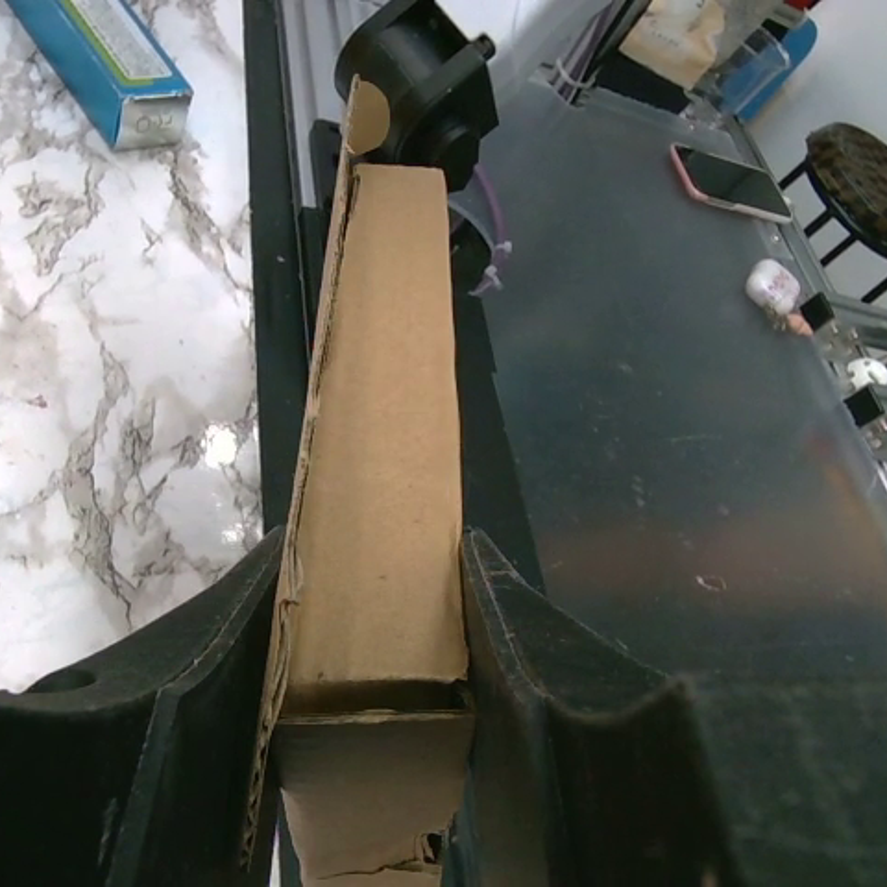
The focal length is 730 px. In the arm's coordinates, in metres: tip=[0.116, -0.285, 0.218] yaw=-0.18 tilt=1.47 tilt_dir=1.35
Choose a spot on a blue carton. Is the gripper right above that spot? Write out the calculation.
Blue carton: pixel (100, 63)
Where the gripper would land: (378, 543)
Offset right in the image ≈ -0.129 m
Offset up in the image ≈ 0.359 m
Image right, in the arm's axes = (cos(yaw), sin(yaw)) = (cos(-0.18), sin(-0.18)) = (0.984, -0.179)
Image up, in the arm's axes = (-sin(yaw), cos(yaw)) = (0.179, 0.984)
Move = offset right × image right + offset up × image up = -0.129 × (0.984, -0.179) + 0.359 × (0.179, 0.984) = (-0.063, 0.376) m
Target = tip + move = (0.116, -0.285) + (-0.063, 0.376) = (0.053, 0.091) m
Distance to move = √((-0.063)² + 0.376²) = 0.381 m
Lined up (within 0.02 m)? 0.381 ≥ 0.02, so no
